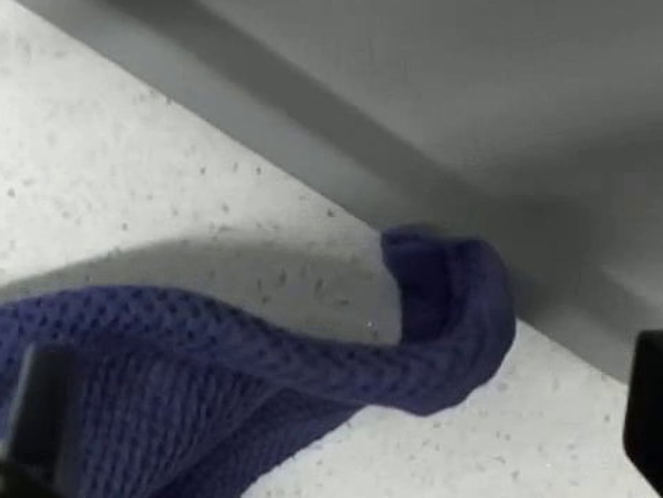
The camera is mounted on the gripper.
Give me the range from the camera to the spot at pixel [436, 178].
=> 11.1 inches
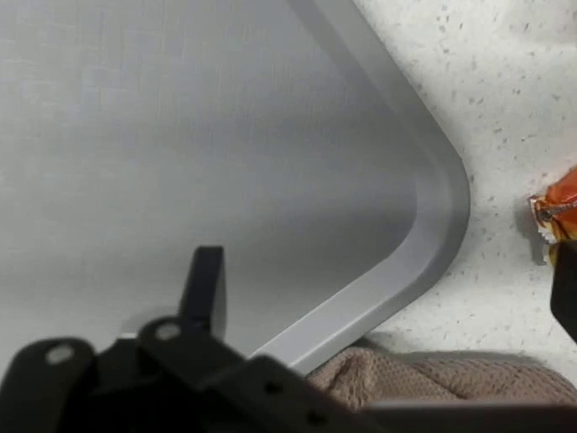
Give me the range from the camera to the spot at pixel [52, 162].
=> 10.6 inches
